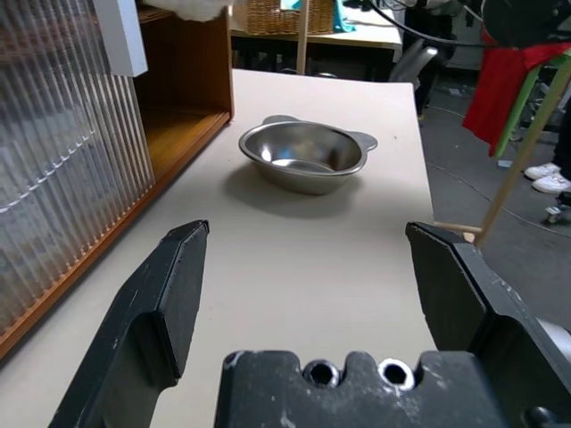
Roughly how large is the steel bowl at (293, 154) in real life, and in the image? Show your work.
Real size ≈ 13.8 cm
Edges: (239, 142), (360, 169)
Size in the image = √((360 − 239)² + (169 − 142)²) = 124 px
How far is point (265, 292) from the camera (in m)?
0.27
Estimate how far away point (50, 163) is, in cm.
23.0
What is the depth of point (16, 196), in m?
0.21
